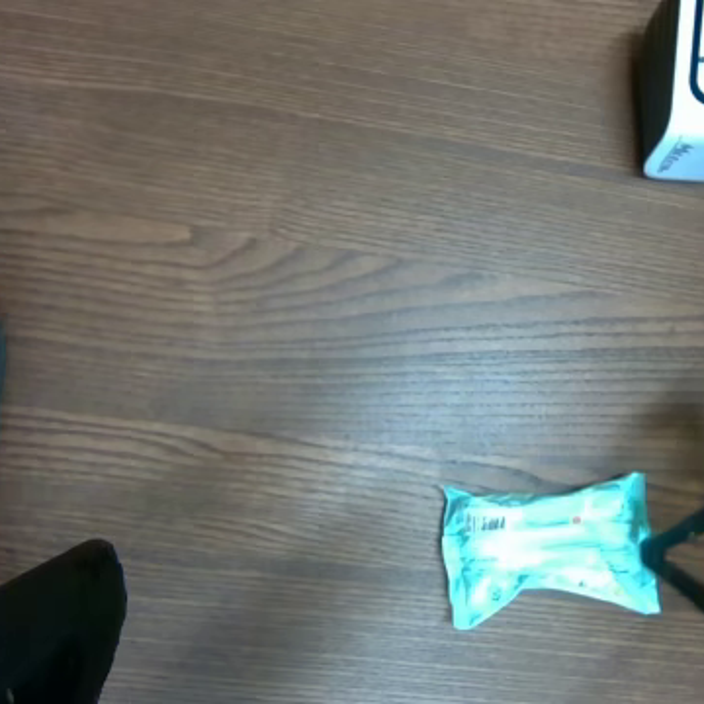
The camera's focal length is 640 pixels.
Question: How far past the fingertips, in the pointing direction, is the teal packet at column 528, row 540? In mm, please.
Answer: 232 millimetres

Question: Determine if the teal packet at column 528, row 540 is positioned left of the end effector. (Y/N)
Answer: N

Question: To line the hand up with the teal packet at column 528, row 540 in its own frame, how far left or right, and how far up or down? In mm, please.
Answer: right by 51 millimetres / down by 205 millimetres

